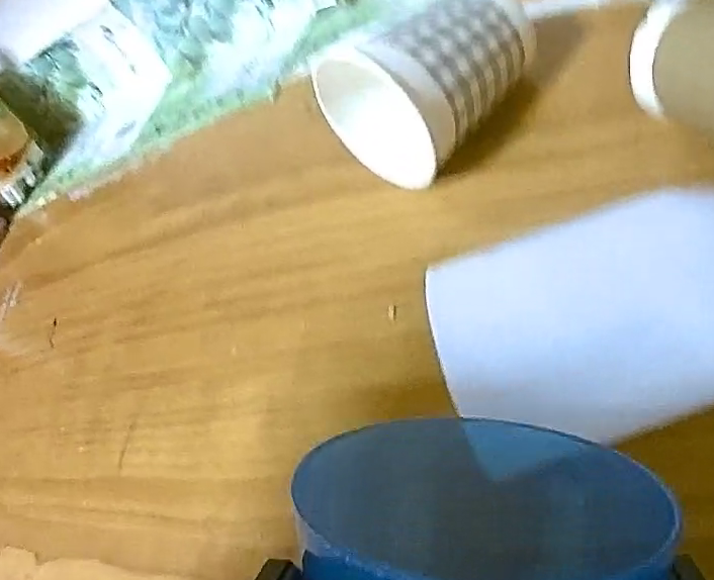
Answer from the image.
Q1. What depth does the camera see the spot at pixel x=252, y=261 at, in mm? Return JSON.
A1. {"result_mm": 312}

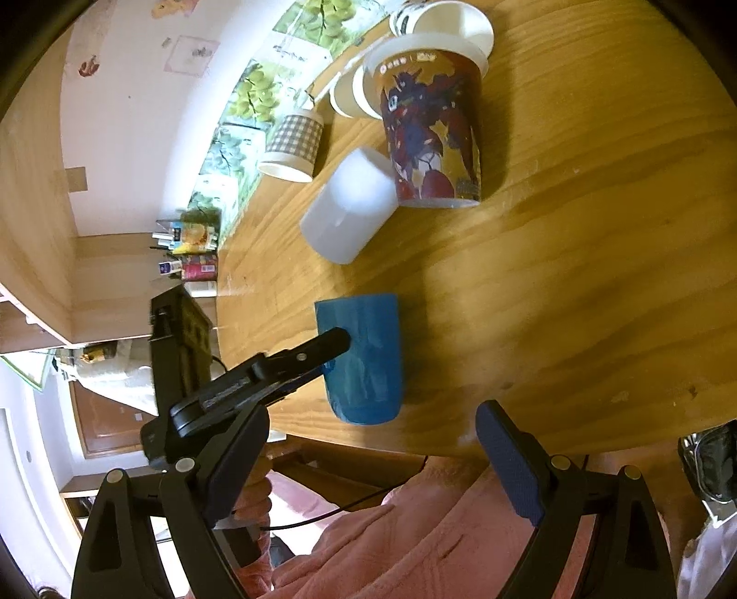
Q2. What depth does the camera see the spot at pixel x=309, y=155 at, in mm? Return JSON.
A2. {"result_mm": 287}

